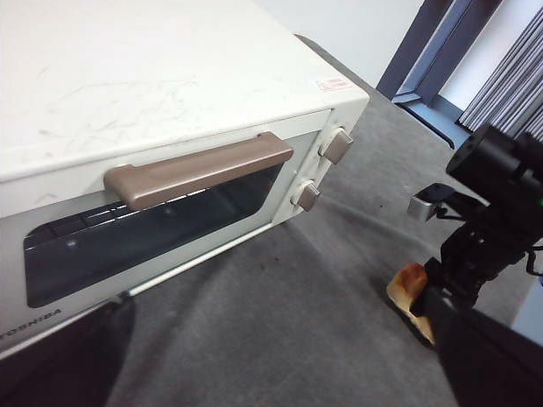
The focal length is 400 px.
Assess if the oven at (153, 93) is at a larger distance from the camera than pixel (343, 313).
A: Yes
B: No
B
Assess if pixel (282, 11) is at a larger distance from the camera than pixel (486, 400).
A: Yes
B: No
A
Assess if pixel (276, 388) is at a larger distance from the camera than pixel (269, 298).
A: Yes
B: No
B
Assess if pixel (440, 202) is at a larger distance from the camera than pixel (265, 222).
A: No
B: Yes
A
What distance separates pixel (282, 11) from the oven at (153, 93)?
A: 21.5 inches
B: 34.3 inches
B
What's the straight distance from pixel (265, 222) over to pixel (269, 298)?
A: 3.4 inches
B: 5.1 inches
A
